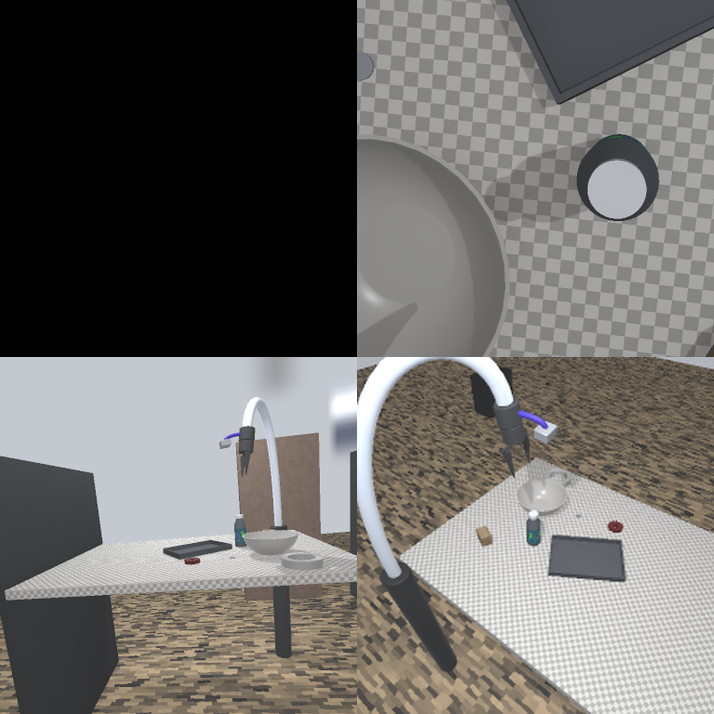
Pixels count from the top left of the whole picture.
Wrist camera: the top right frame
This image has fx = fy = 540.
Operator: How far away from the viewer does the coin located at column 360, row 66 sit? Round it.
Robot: 0.42 metres.
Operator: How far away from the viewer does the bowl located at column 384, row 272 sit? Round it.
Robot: 0.44 metres.
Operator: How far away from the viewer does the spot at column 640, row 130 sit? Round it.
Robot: 0.40 metres.
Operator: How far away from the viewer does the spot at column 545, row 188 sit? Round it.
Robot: 0.41 metres.
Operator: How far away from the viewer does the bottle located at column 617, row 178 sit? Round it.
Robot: 0.27 metres.
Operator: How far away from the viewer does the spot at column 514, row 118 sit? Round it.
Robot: 0.41 metres.
